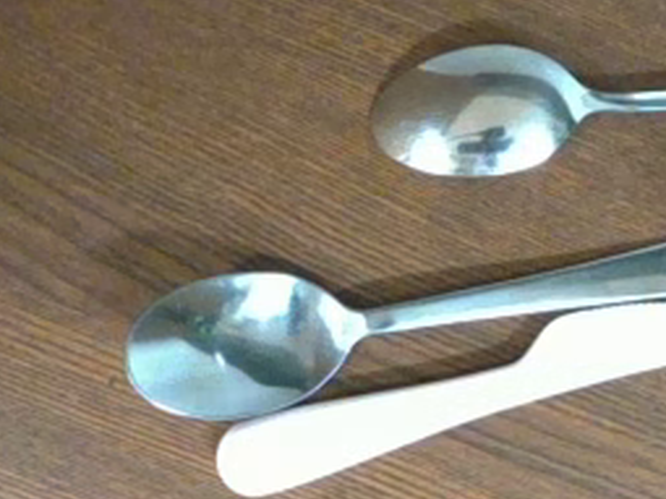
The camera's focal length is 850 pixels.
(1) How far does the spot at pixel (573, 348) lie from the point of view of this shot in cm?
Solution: 25.8cm
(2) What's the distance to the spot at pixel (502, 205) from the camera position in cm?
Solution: 26.8cm
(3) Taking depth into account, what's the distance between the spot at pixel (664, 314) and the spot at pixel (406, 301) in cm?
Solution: 8.2cm
